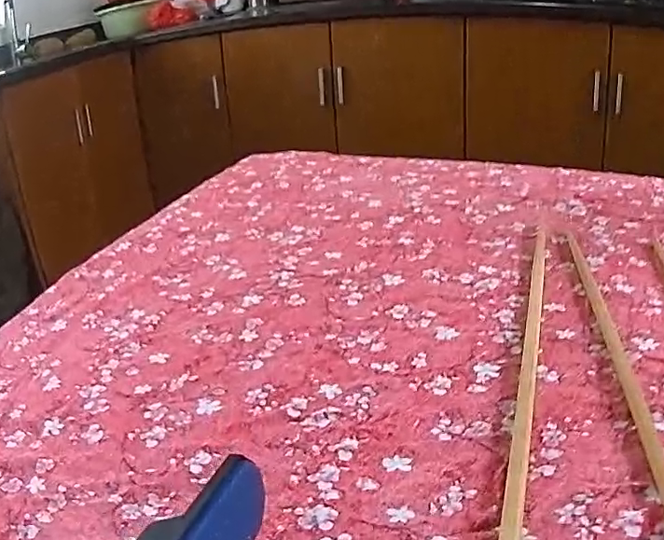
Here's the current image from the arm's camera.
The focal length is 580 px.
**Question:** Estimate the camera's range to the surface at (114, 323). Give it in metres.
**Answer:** The surface at (114, 323) sits about 0.310 metres away.

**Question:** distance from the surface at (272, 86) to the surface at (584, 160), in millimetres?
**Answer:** The distance is about 895 millimetres.

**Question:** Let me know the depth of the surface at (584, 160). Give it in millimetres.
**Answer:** Its depth is about 1358 millimetres.

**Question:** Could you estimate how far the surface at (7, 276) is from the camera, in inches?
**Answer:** Looks like 63.4 inches.

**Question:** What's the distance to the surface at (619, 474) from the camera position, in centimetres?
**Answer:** 17.2 centimetres, roughly.

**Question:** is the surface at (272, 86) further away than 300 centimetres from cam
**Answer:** no

